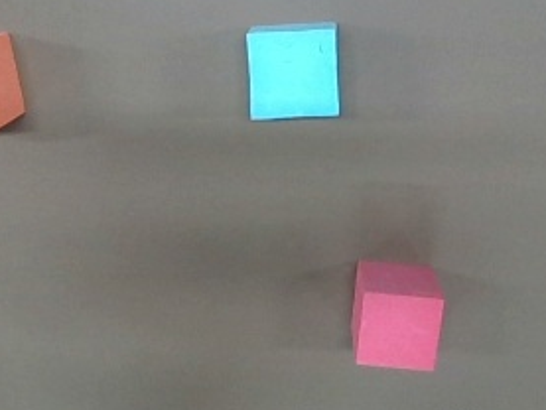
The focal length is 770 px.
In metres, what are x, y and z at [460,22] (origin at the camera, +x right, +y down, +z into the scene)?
(0.137, -0.133, 0.549)

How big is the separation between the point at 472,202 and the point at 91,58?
31.2 cm

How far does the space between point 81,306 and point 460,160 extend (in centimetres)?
32.8

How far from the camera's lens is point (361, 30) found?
1.818 ft

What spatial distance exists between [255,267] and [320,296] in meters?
0.058

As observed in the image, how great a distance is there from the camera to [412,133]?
578 millimetres

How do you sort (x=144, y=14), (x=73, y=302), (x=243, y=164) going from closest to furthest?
(x=144, y=14) < (x=243, y=164) < (x=73, y=302)

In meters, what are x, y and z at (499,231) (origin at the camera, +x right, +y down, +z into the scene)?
(0.177, 0.020, 0.603)

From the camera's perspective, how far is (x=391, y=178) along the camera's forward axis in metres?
0.591

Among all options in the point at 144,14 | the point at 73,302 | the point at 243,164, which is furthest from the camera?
the point at 73,302

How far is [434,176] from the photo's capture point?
589mm

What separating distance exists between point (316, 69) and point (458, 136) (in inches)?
5.42

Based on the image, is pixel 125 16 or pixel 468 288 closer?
pixel 125 16

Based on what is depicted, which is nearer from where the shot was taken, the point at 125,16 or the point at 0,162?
the point at 125,16

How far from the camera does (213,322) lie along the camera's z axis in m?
0.638

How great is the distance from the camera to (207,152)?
59.0cm

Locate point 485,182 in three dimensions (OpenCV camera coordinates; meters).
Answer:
(0.164, -0.018, 0.589)

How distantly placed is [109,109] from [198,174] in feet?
0.277

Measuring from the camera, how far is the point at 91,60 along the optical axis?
0.569 metres

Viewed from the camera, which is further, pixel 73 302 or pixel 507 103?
pixel 73 302

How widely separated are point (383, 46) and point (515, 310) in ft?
0.790

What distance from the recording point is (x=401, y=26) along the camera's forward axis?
1.811ft

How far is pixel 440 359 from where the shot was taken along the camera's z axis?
2.106 feet
